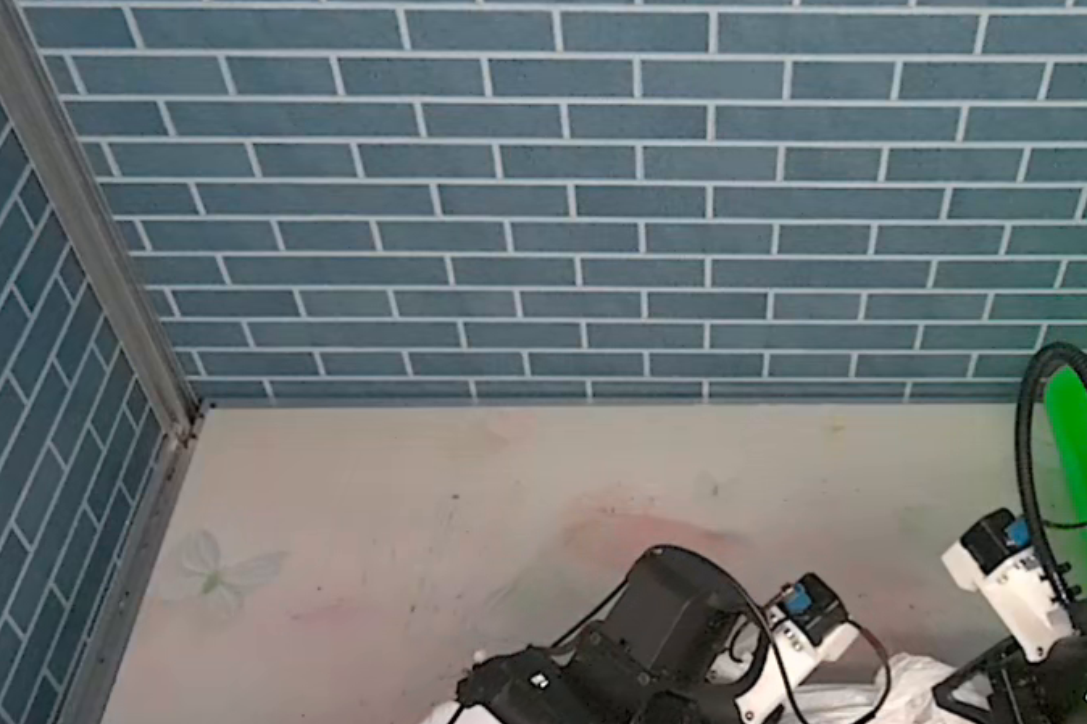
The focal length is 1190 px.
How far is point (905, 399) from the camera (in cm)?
129.3
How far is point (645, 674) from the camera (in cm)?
61.8
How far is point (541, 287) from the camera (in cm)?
117.1
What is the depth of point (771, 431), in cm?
124.2
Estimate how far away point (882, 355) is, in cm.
124.0
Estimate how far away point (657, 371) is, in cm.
125.5
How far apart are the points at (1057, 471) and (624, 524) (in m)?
0.408
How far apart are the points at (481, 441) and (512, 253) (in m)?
0.203
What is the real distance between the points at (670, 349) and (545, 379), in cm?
13.9
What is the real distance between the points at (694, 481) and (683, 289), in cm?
18.9
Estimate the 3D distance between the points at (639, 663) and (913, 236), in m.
0.648
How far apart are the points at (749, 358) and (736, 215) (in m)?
0.177
